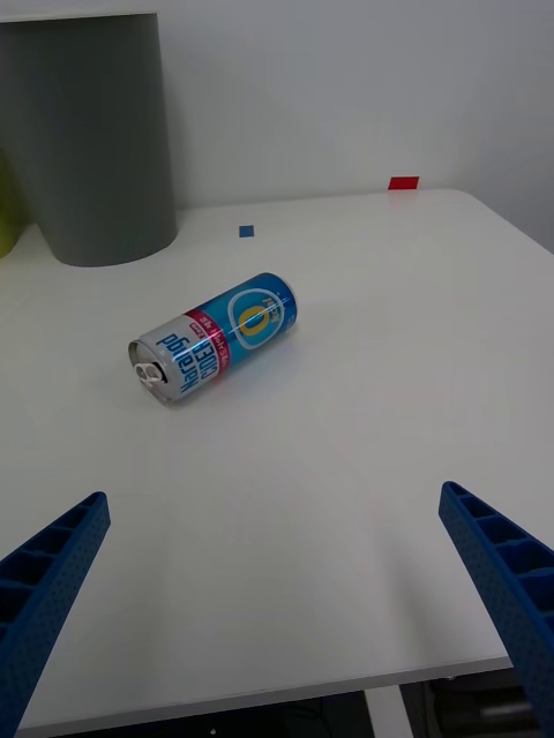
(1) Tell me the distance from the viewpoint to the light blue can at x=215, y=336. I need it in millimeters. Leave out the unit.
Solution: 325
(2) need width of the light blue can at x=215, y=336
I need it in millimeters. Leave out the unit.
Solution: 50
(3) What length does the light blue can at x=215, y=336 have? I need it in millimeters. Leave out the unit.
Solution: 137
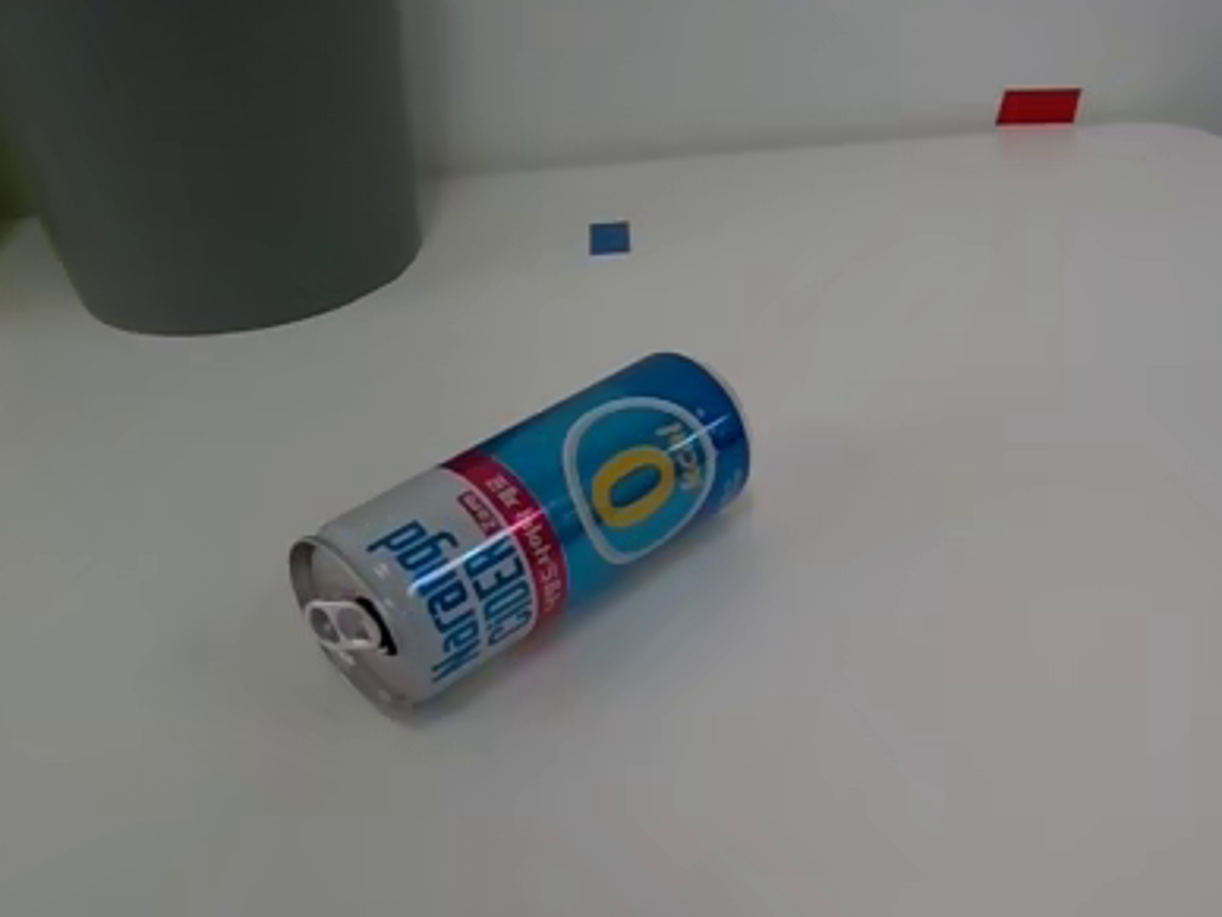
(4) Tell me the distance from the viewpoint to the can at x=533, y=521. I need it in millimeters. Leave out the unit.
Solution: 327
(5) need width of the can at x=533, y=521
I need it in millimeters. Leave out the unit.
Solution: 51
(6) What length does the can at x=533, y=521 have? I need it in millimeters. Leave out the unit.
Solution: 136
